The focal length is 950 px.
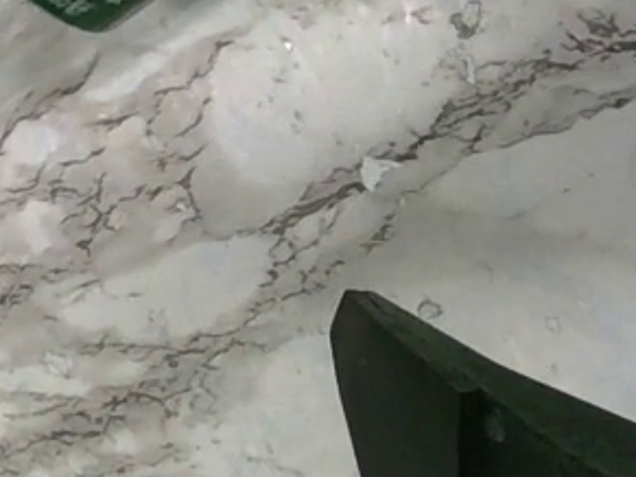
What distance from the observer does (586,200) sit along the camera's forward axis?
0.762 feet

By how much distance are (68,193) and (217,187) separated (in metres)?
0.05

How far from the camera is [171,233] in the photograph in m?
0.27

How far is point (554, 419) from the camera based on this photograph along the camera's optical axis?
101 mm

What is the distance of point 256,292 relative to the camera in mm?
267

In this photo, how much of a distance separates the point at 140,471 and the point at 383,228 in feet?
0.37

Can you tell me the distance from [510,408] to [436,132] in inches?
5.67

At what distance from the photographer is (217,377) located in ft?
0.91

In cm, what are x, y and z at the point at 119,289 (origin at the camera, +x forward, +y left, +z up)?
(28.3, 6.0, -1.6)

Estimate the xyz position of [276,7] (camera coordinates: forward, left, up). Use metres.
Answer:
(0.244, 0.011, 0.059)

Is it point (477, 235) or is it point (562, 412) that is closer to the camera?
point (562, 412)

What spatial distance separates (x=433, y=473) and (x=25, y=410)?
225mm

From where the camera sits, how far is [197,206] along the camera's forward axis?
26.6 centimetres

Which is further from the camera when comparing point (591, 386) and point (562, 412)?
point (591, 386)

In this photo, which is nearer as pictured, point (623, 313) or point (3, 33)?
point (3, 33)

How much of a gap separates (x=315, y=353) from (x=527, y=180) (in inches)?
2.85

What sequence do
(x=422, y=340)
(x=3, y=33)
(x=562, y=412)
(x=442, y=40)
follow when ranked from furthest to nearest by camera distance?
(x=442, y=40)
(x=3, y=33)
(x=422, y=340)
(x=562, y=412)

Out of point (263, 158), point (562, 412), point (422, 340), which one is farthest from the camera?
point (263, 158)

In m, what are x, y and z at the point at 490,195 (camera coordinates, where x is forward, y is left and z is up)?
(0.239, -0.039, 0.010)

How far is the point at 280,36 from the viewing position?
0.808 feet

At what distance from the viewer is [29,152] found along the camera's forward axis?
0.923 feet

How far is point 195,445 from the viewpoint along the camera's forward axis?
28.7cm

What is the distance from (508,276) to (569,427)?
0.15m
